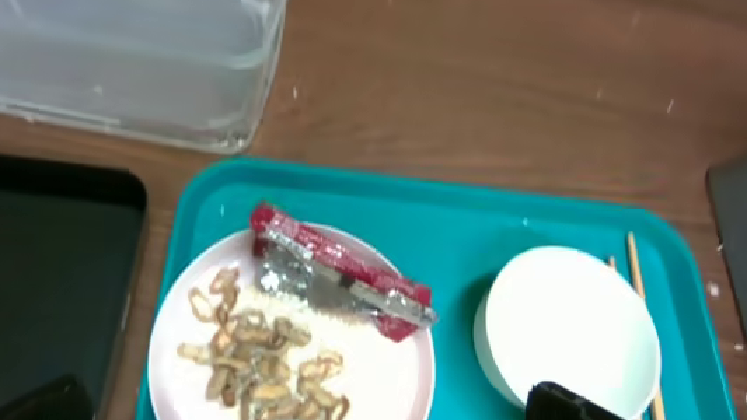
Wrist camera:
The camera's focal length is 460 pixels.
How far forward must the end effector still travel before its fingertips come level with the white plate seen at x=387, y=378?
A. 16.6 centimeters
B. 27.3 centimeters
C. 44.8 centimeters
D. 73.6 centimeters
A
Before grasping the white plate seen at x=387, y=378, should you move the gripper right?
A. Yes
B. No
A
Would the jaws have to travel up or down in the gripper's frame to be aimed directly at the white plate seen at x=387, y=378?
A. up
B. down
B
